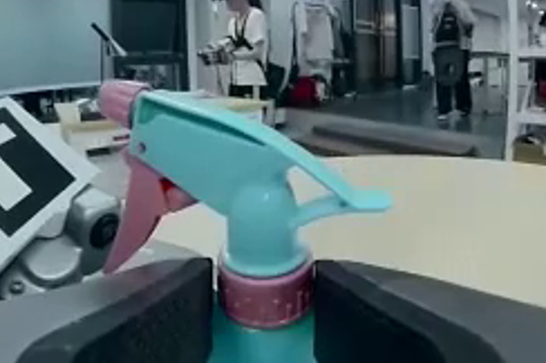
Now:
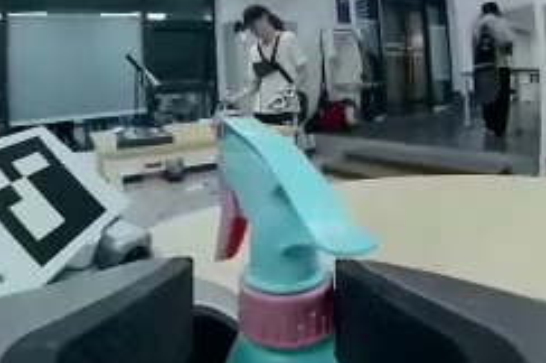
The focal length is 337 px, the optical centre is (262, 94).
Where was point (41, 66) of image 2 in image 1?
[5, 34]
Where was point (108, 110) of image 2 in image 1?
[74, 81]
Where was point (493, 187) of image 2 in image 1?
[461, 170]
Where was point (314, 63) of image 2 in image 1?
[283, 37]
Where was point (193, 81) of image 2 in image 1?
[162, 53]
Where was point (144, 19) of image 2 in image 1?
out of view
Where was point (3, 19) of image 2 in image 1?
out of view
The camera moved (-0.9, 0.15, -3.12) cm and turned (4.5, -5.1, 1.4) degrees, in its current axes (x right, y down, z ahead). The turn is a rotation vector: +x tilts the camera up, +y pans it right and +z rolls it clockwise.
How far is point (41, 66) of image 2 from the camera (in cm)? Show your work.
Same point in image 1: (5, 34)
Lens distortion: too large to triangulate
Depth: about 354.8 cm
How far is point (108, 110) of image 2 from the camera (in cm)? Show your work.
Same point in image 1: (74, 81)
Lens distortion: too large to triangulate
Depth: about 393.6 cm
